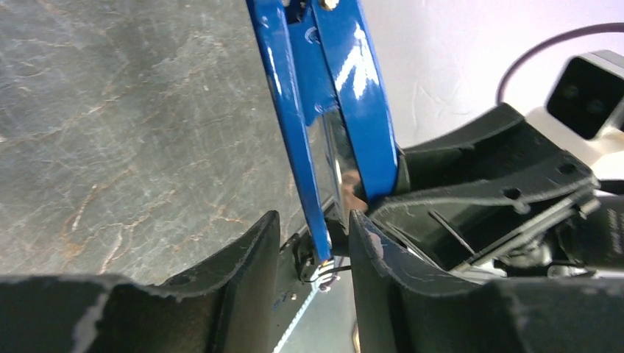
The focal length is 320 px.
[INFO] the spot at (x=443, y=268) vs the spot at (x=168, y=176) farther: the spot at (x=168, y=176)
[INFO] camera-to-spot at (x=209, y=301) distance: 0.052 metres
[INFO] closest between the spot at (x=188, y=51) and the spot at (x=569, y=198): the spot at (x=569, y=198)
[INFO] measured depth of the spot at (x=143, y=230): 0.253 metres
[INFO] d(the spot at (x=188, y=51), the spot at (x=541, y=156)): 0.295 metres
